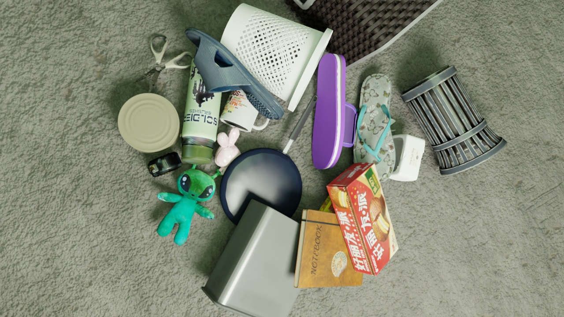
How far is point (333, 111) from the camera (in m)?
0.91
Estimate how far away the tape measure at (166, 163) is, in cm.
88.8
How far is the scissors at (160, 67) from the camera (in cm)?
89.5
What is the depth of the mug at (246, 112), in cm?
92.6
